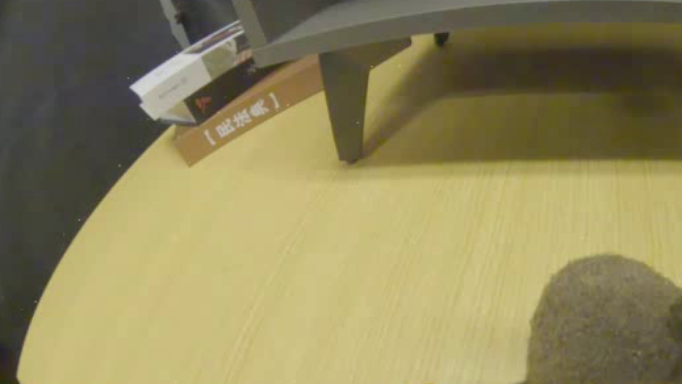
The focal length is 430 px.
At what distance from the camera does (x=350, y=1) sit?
0.999 feet

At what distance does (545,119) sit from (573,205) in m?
0.11

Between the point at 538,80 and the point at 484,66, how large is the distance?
7.8cm

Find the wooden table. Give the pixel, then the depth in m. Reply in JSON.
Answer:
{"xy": [251, 275], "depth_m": 0.289}

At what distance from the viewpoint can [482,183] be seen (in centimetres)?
26.3

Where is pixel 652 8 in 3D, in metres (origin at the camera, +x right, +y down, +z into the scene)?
(0.132, -0.108, 0.149)

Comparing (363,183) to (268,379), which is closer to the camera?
(268,379)

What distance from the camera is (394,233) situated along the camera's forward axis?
26.0 centimetres

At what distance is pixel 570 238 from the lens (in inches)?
7.85

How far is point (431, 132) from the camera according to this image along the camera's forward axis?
0.34m

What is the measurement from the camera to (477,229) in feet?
0.77

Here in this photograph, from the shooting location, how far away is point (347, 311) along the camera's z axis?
0.23 m

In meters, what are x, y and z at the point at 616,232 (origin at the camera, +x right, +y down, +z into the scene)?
(0.142, 0.023, 0.189)

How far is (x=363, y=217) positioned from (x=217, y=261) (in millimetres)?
126

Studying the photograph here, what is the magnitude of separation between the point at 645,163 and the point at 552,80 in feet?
0.51

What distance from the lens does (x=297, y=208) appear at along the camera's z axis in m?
0.33

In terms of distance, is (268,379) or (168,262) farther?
(168,262)

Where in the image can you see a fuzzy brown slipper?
(639,367)

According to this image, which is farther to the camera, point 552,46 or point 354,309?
point 552,46
